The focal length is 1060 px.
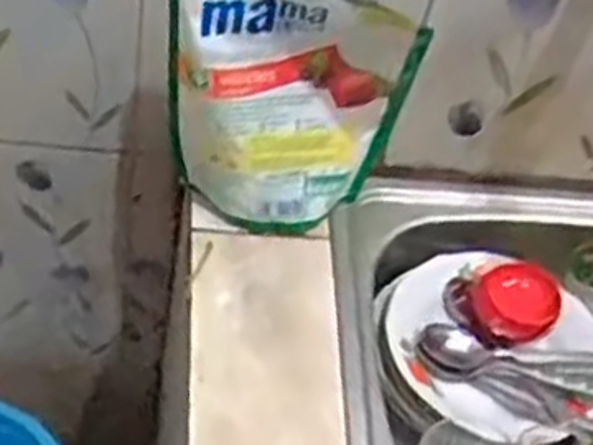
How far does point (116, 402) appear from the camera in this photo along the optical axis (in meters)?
1.37

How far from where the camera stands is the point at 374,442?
34.57 inches

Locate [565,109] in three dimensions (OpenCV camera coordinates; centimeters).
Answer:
(24.4, -10.1, 103.1)

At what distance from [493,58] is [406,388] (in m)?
0.30

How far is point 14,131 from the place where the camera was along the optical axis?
101.5 cm

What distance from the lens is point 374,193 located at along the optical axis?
103.2 centimetres

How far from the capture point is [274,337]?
3.014 ft

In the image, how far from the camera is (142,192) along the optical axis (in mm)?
1086

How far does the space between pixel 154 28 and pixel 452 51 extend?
262mm

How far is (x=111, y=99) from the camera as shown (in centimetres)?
99.8

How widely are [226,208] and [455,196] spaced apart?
22.2cm

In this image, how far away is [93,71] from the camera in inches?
38.23

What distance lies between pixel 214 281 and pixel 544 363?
1.062 feet

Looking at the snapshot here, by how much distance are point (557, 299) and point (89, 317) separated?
540 millimetres

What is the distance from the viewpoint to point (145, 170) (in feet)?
3.48

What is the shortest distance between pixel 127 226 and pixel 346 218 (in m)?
0.26

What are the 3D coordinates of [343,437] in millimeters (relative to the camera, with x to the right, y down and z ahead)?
(38, 178, 873)

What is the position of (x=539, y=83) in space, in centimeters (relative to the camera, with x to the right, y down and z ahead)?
(21.0, -12.0, 98.7)
